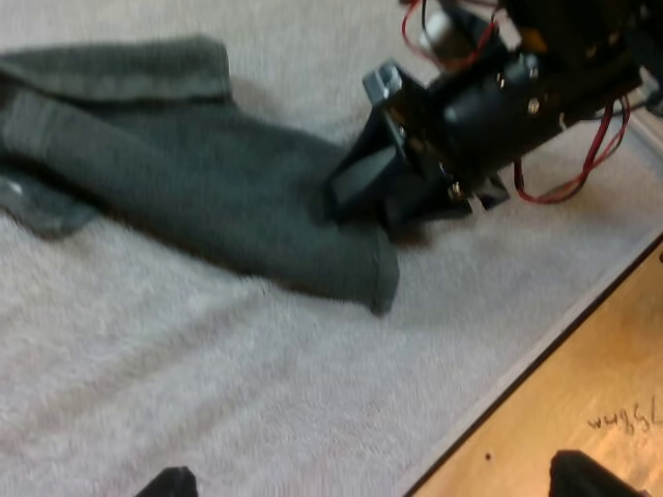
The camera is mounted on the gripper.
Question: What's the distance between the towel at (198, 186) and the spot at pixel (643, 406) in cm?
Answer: Around 29.5cm, point to point.

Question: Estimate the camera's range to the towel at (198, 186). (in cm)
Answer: 34.7cm.

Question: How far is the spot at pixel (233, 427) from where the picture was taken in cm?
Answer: Around 32.2cm.

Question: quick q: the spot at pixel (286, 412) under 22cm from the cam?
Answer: no

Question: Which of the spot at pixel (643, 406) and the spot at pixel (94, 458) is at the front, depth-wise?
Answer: Closer: the spot at pixel (94, 458)

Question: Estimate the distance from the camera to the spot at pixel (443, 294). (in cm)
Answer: The depth is 38.6cm.

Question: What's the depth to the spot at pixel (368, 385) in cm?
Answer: That's 35.3cm.

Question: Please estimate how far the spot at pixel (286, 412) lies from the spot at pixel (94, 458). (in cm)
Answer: About 9.4cm.

